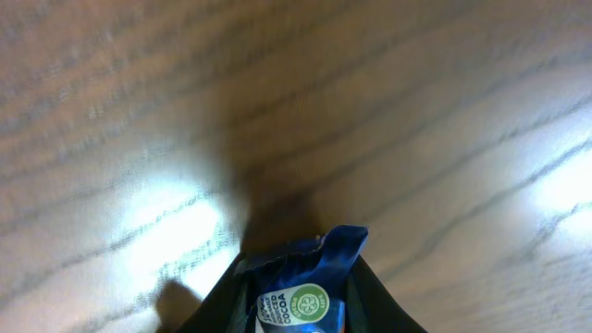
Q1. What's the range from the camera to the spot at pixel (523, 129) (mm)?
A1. 85

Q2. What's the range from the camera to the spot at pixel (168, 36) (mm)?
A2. 70

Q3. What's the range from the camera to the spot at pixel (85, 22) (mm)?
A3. 67

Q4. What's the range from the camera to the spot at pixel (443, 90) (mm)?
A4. 79

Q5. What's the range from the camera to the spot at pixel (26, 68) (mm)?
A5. 70

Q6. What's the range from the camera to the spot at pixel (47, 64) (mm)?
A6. 70

